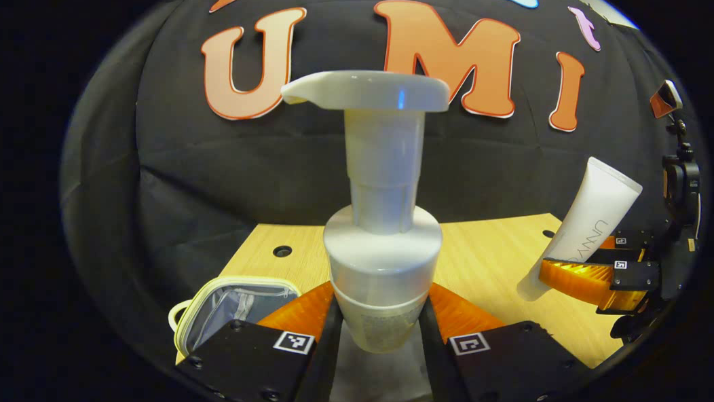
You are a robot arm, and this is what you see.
Prompt: Depth reading at the point at (335, 306) (centimetres)?
Response: about 10.6 centimetres

Prompt: Depth reading at the point at (358, 229) (centimetres)?
Response: about 8.3 centimetres

Prompt: Depth reading at the point at (501, 212) (centimetres)?
Response: about 60.2 centimetres

Prompt: Depth reading at the point at (503, 64) (centimetres)?
Response: about 34.0 centimetres

Prompt: Depth reading at the point at (458, 197) (centimetres)?
Response: about 58.1 centimetres

Prompt: Depth reading at the point at (560, 205) (centimetres)?
Response: about 57.5 centimetres

Prompt: Distance of the point at (229, 101) from the lens (centimetres)?
Response: about 43.2 centimetres

